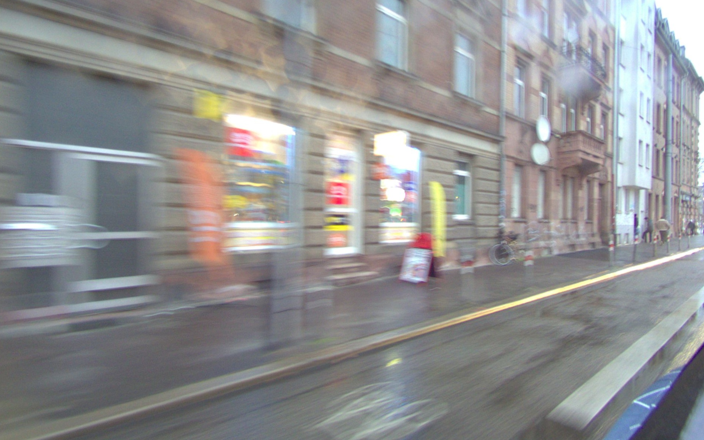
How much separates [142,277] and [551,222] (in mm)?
14975

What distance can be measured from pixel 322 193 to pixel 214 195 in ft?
8.09

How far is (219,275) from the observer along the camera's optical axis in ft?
20.0

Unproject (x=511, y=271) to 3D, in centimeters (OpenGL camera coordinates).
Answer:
(431, -133, -1016)

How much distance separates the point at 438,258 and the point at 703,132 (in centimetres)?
4812

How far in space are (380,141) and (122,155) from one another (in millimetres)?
5116

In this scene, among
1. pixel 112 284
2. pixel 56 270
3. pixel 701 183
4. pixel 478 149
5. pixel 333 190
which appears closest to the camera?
pixel 56 270

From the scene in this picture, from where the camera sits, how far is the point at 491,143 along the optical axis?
12121 millimetres

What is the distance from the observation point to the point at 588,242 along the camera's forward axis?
57.8ft

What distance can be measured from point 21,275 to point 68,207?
98 centimetres

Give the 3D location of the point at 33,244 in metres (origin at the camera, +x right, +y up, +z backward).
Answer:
(-4.20, -0.32, -4.87)

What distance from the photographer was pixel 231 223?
6.68 m

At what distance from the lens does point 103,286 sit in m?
5.32

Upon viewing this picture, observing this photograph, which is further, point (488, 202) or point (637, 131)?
point (637, 131)

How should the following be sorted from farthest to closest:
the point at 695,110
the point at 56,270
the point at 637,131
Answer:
the point at 695,110 → the point at 637,131 → the point at 56,270

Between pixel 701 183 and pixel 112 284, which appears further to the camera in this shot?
pixel 701 183

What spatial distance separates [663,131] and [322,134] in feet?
105

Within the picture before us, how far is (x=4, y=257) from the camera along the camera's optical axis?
14.8 ft

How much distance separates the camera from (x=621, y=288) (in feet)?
28.1

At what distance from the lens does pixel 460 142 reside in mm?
10868

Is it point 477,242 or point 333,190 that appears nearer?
point 333,190

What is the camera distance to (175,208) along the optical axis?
578 cm

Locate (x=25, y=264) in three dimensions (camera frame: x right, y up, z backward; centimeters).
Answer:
(-428, -57, -482)
